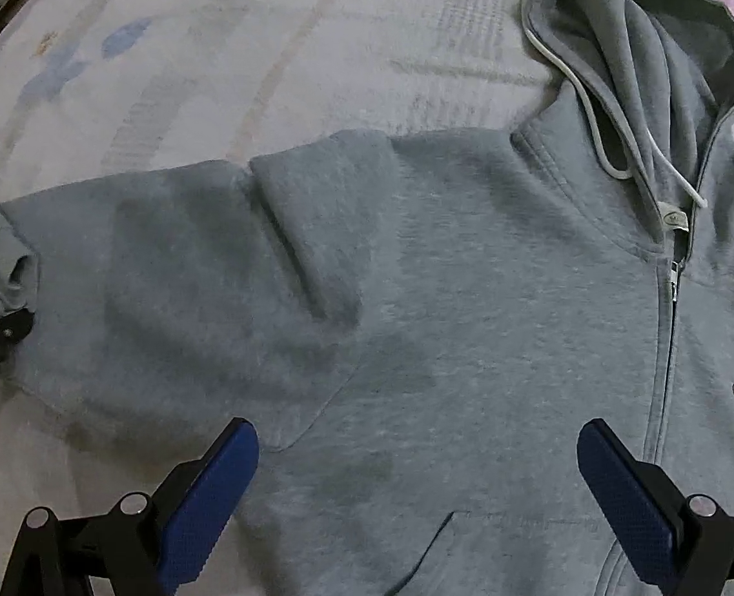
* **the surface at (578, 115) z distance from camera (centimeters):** 32.3
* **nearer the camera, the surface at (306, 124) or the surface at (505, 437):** surface at (505, 437)
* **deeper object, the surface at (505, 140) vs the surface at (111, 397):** surface at (505, 140)
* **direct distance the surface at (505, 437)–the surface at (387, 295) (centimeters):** 14.6
